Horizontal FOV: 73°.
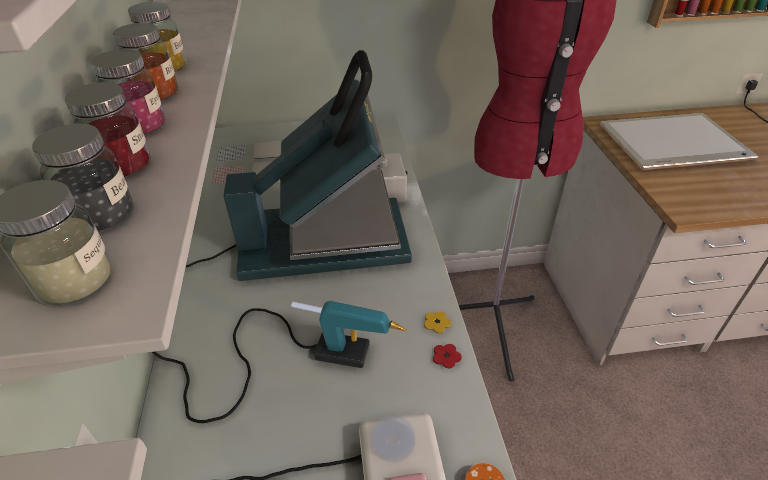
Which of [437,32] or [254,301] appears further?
[437,32]

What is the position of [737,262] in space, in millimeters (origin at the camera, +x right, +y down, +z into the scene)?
(1190, 76, 1741)

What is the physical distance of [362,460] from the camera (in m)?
0.86

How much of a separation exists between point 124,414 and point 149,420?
0.208 ft

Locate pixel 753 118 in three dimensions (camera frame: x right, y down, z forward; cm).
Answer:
(142.8, -47.0, 199.9)

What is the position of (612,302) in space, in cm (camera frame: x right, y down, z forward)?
(85.0, 23.2, 192.3)

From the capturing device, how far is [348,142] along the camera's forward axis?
1058mm

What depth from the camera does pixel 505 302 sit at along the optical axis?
215.6 cm

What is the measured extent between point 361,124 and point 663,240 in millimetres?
1099

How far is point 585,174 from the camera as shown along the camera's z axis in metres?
2.03

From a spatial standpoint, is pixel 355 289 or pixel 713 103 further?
pixel 713 103

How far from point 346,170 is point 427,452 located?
0.54 m

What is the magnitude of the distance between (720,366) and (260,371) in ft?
6.29

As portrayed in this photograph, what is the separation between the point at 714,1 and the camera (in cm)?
175.6

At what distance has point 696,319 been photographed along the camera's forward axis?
6.344 feet

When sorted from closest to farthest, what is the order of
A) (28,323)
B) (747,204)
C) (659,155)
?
(28,323), (747,204), (659,155)

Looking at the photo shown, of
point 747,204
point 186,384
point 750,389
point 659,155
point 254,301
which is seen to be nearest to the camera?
point 186,384

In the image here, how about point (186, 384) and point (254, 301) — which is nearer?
point (186, 384)

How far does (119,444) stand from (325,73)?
1534mm

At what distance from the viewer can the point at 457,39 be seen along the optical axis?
1755 mm

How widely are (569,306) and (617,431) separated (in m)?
0.58

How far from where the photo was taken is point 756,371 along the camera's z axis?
6.729 ft

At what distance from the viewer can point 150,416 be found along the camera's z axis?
0.97 m
